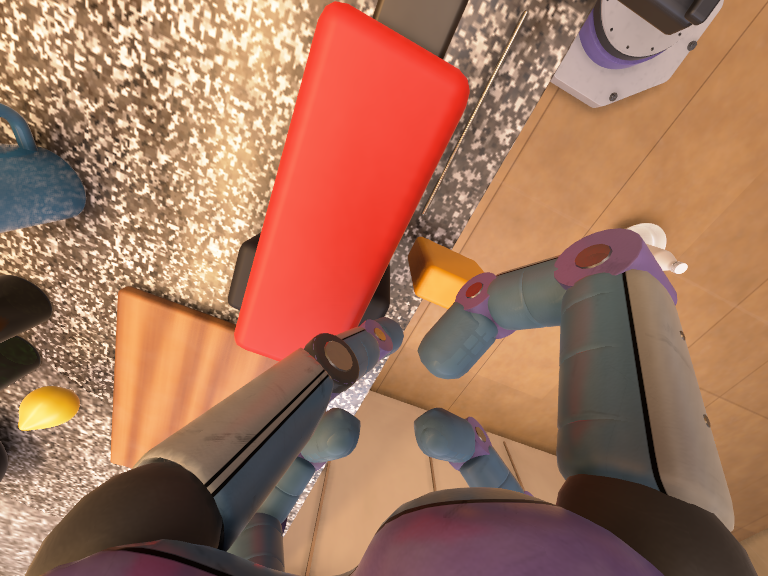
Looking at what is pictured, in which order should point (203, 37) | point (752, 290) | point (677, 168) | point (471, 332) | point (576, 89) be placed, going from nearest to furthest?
point (471, 332) → point (203, 37) → point (576, 89) → point (677, 168) → point (752, 290)

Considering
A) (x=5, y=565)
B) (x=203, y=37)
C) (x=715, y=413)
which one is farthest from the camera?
(x=715, y=413)

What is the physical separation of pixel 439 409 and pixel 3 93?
18.53 inches

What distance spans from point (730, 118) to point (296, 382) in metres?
1.728

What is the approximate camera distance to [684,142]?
1051mm

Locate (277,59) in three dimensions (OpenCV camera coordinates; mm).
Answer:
(-94, -202, 245)

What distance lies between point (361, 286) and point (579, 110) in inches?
50.76

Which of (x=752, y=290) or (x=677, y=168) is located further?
(x=752, y=290)

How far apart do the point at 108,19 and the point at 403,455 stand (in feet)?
5.037

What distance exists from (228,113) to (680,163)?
1.576 meters

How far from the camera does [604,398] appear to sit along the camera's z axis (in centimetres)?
5.1

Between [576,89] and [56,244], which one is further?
[576,89]

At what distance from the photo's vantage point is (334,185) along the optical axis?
14.7 cm

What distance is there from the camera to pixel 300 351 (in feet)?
0.306

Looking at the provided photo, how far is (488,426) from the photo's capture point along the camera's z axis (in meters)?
1.727

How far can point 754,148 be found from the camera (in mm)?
1056

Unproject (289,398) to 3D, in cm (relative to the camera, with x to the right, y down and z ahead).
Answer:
(-2.4, 2.8, 7.1)

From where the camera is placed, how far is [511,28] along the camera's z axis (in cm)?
23.3

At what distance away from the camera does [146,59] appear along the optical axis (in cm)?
24.7

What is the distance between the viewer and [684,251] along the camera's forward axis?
1.231m

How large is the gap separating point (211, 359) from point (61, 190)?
0.230 meters

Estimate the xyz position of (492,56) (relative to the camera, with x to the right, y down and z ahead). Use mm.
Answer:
(95, -202, 242)
